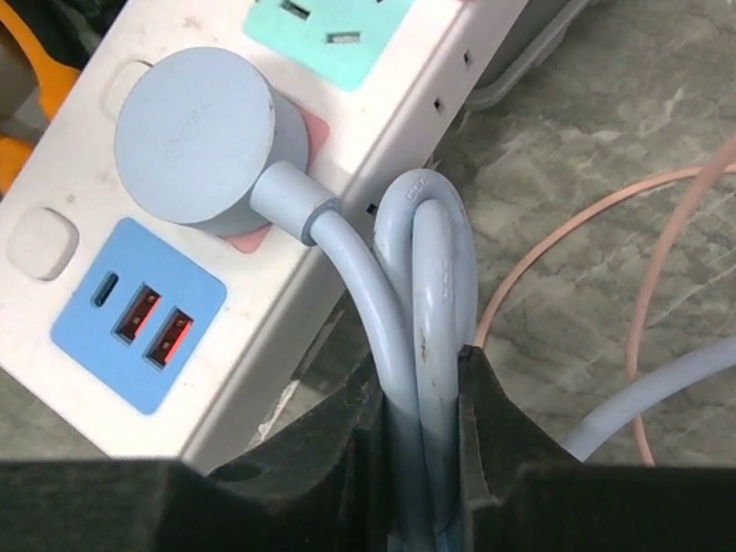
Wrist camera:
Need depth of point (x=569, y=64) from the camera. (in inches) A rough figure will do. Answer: 8 in.
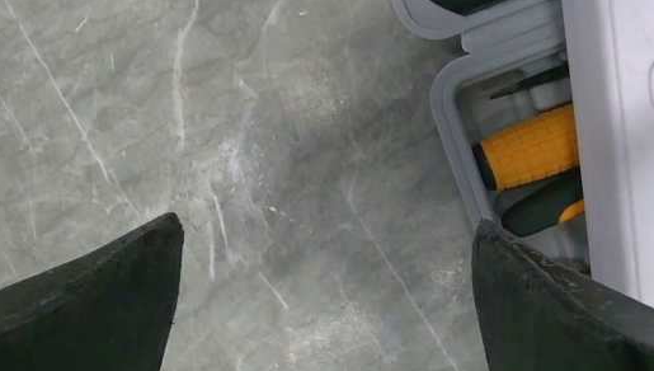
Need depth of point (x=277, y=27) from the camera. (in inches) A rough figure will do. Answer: 8 in.
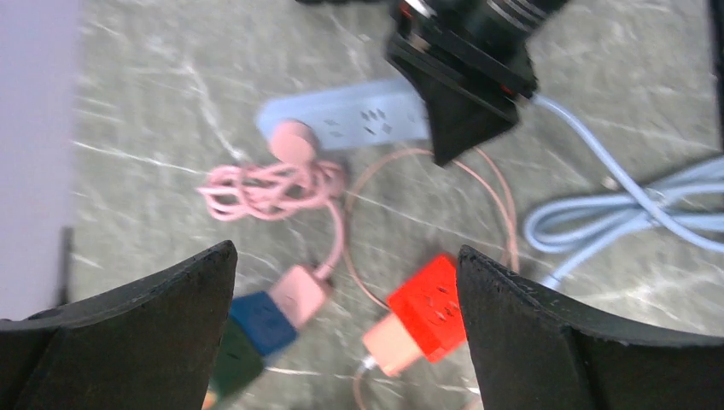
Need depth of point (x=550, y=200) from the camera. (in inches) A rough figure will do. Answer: 12 in.
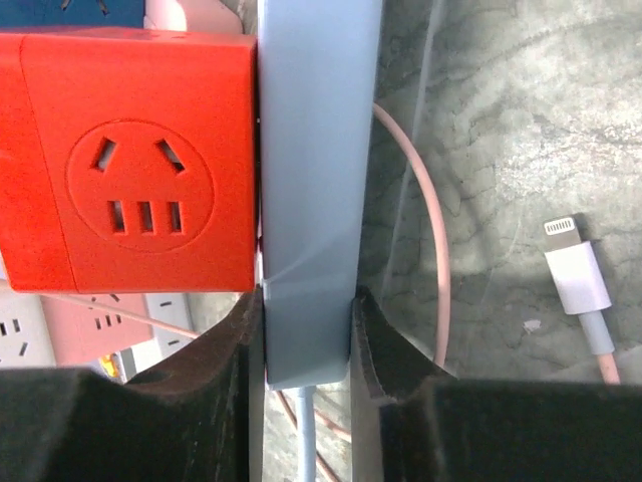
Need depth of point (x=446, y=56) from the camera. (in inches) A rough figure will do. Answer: 4 in.
